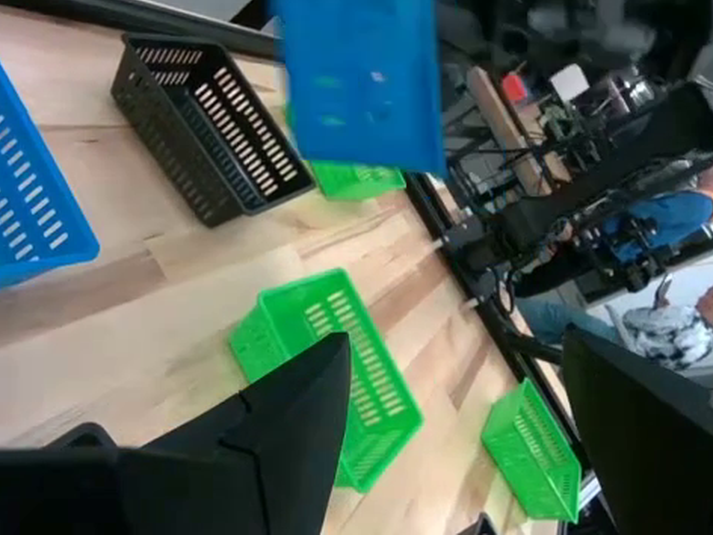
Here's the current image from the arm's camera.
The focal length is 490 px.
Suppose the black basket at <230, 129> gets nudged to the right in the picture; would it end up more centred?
Yes
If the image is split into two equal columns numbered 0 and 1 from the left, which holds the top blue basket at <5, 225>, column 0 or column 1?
Column 0
